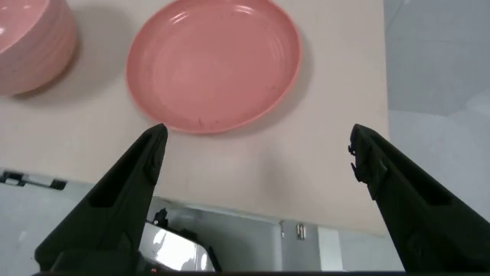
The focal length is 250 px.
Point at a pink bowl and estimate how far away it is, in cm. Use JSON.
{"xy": [38, 27], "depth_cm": 20.4}
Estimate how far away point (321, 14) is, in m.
0.262
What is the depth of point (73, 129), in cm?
24.0
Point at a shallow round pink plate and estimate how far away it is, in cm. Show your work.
Pixel: (215, 57)
Edge pixels: (127, 66), (298, 66)
Span in pixels = 298 - 127 = 171 px
Real span ≈ 16.7 cm
Distance from the camera = focal length · real span / span in pixels = 250 · 16.7 / 171 = 24.4 cm
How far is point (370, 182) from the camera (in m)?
0.106
